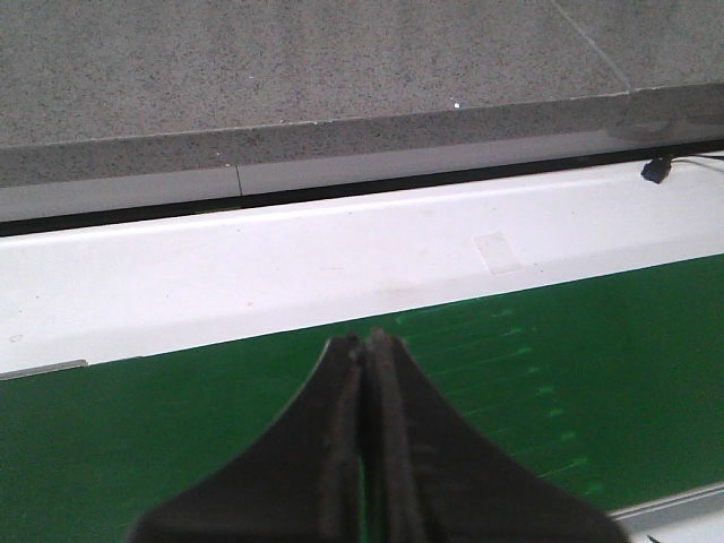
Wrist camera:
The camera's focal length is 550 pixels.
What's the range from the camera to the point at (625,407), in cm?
around 33.2 cm

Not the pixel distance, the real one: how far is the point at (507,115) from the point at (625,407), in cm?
around 27.7 cm

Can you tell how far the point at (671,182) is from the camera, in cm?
around 57.6 cm

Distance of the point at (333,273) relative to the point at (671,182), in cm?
around 36.7 cm

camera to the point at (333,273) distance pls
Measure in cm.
around 48.6 cm

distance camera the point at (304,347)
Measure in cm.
around 35.5 cm

